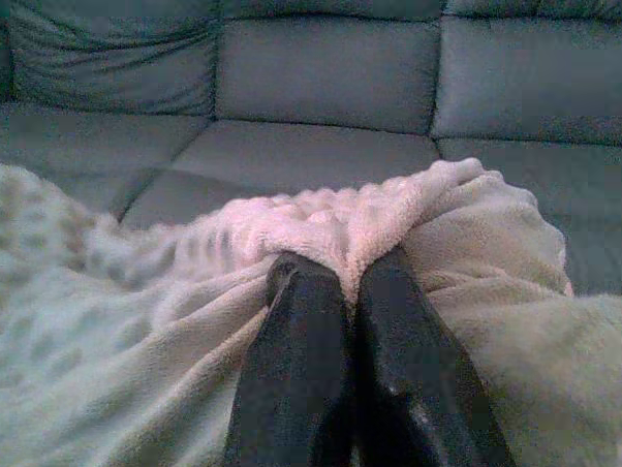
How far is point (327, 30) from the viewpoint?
1.012m

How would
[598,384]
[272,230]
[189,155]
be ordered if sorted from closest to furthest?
1. [598,384]
2. [272,230]
3. [189,155]

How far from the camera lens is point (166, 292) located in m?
0.121

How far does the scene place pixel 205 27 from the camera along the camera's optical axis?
105.0cm

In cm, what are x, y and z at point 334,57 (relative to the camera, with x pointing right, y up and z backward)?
(5.7, 43.0, -100.9)

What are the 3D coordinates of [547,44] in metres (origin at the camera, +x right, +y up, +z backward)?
(0.548, 0.438, -0.958)

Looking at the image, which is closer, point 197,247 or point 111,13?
point 197,247

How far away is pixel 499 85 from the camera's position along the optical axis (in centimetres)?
97.4

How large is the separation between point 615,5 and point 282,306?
4.021 ft

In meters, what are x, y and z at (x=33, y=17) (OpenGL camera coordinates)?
(-0.682, 0.533, -1.005)

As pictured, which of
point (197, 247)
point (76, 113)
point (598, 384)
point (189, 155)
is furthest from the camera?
point (76, 113)

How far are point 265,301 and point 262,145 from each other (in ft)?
2.842

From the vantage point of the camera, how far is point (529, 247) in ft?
0.392

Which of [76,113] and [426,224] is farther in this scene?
[76,113]

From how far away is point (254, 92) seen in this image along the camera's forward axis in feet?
3.428

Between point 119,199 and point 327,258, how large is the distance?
28.76 inches

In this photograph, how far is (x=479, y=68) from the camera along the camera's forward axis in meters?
0.978

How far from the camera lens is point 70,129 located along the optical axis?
95.6 centimetres

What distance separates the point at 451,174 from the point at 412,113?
0.959m

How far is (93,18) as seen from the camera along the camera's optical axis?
3.251ft

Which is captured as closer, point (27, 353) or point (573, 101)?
point (27, 353)

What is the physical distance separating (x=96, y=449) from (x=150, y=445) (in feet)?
0.048

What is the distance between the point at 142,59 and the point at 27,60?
11.88 inches
